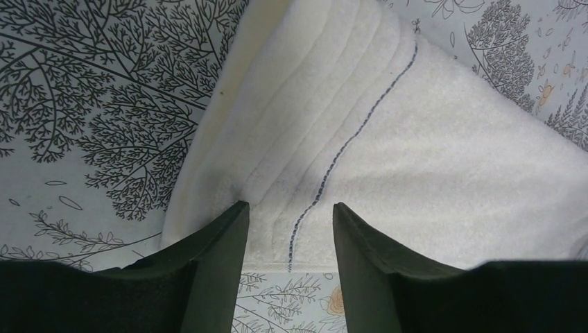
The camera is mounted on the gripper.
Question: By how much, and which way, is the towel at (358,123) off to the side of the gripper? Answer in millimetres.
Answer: right by 39

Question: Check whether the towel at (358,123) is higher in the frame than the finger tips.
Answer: yes

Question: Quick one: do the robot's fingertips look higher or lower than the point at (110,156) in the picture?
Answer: lower

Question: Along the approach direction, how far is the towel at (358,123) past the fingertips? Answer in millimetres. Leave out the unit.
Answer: 53

